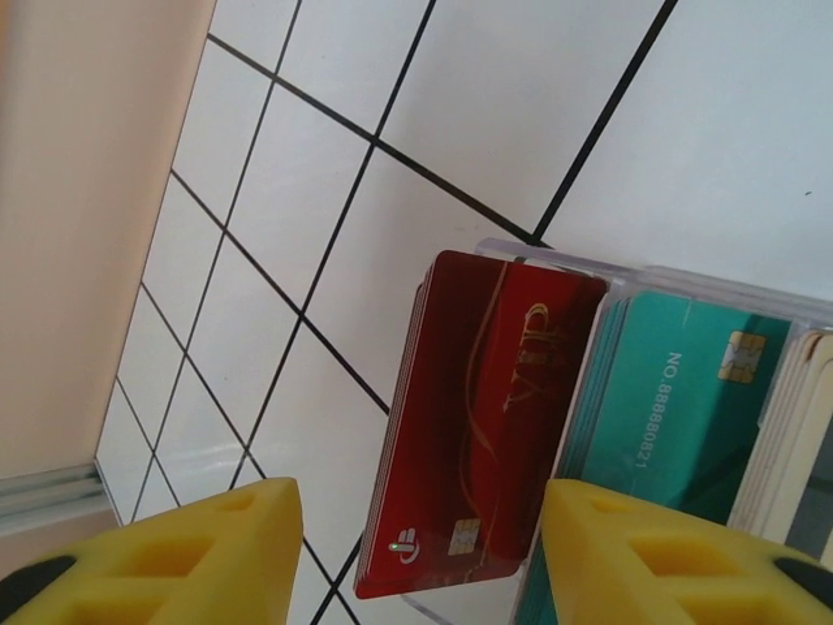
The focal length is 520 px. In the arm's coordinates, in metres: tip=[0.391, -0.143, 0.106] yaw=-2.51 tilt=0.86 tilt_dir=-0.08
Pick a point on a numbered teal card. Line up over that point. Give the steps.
Numbered teal card: at (663, 405)
Where the gripper would land: (560, 453)
Offset right in the picture ≈ 0.030 m
Offset up in the picture ≈ 0.016 m
Picture right, in the arm's axes = (cos(yaw), sin(yaw)) = (cos(-2.51), sin(-2.51)) = (-0.807, -0.590)
Picture up, in the arm's axes = (-sin(yaw), cos(yaw)) = (0.590, -0.807)
Move = offset right × picture right + offset up × picture up = 0.030 × (-0.807, -0.590) + 0.016 × (0.590, -0.807) = (-0.015, -0.031) m
New position = tip + move = (0.391, -0.143) + (-0.015, -0.031) = (0.376, -0.174) m
Distance to move = √((-0.015)² + (-0.031)²) = 0.034 m
Lined up before moving (within 0.02 m)? 0.034 ≥ 0.02, so no
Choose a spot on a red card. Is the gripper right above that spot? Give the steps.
Red card: at (483, 417)
Where the gripper would land: (560, 453)
Offset right in the picture ≈ -0.011 m
Offset up in the picture ≈ 0.010 m
Picture right, in the arm's axes = (cos(yaw), sin(yaw)) = (cos(-2.51), sin(-2.51)) = (-0.807, -0.590)
Picture up, in the arm's axes = (-sin(yaw), cos(yaw)) = (0.590, -0.807)
Move = offset right × picture right + offset up × picture up = -0.011 × (-0.807, -0.590) + 0.010 × (0.590, -0.807) = (0.015, -0.002) m
New position = tip + move = (0.391, -0.143) + (0.015, -0.002) = (0.406, -0.145) m
Distance to move = √(0.015² + (-0.002)²) = 0.015 m
Lined up (within 0.02 m)? 0.015 < 0.02, so yes
